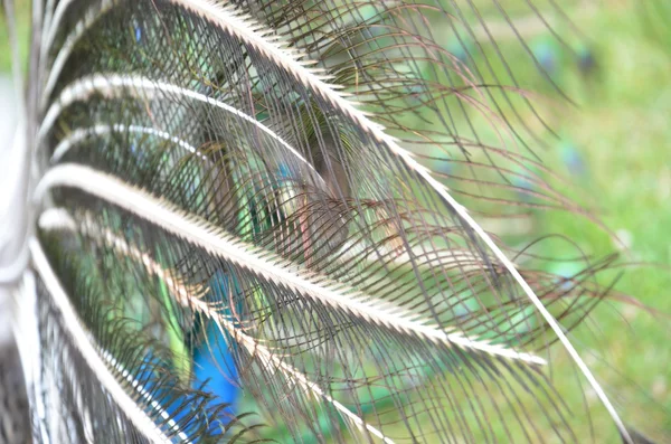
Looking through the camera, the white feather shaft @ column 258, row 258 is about 609mm away.
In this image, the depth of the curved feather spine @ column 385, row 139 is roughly 561mm.
